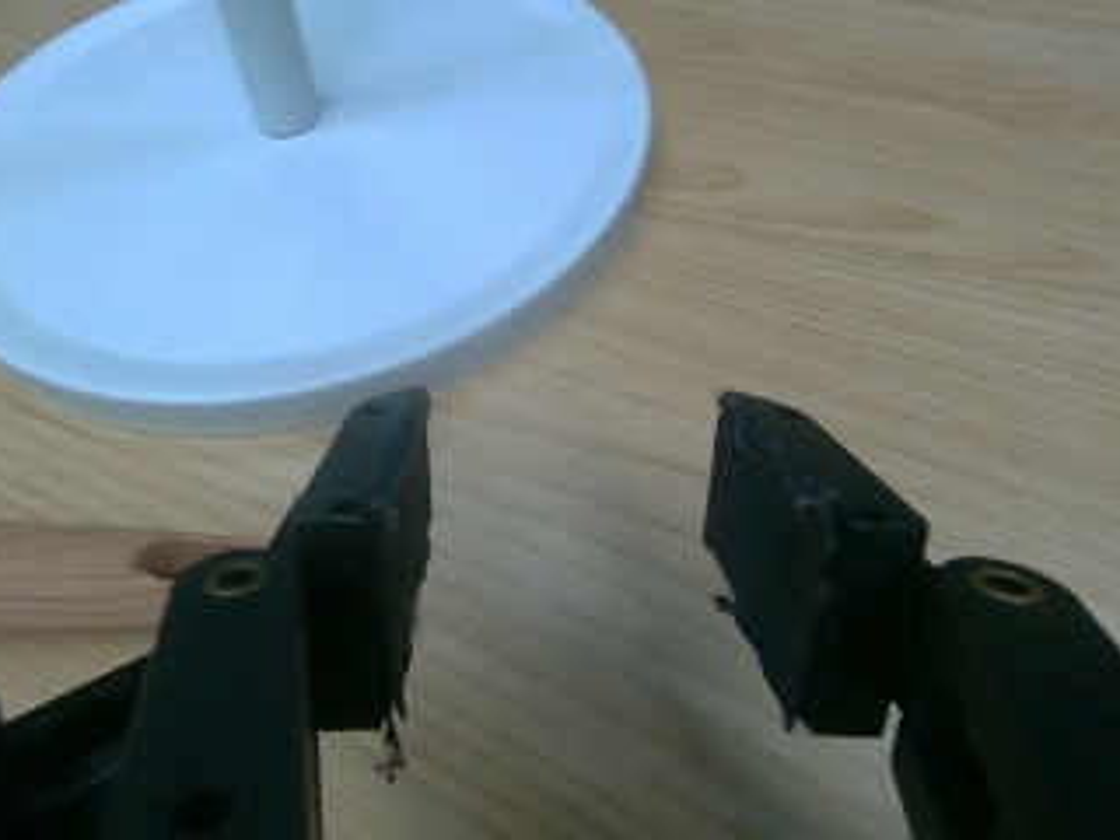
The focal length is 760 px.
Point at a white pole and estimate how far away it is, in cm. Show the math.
Location: (288, 89)
Endpoints: (242, 73), (302, 55)
Size in pixels = sqrt((302 - 242)^2 + (73 - 55)^2) = 63 px
Physical size: about 1.7 cm
Distance from the camera = focal length * physical size / size in pixels = 760 * 1.7 / 63 = 20.5 cm
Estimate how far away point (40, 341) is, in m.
0.178
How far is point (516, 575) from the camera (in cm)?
14.8
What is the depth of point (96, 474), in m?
0.169
